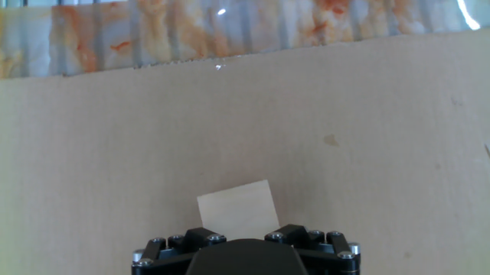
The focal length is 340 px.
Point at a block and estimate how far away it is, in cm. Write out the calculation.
Position in the image: (236, 209)
Edge pixels: (202, 224), (274, 206)
Apparent size = √((274 − 202)² + (224 − 206)²) = 74 px
Actual size ≈ 6.1 cm
Distance = focal length × actual size / apparent size = 340 × 6.1 / 74 = 28.0 cm
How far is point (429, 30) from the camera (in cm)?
38.1
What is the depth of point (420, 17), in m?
0.384
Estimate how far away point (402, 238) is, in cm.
34.0
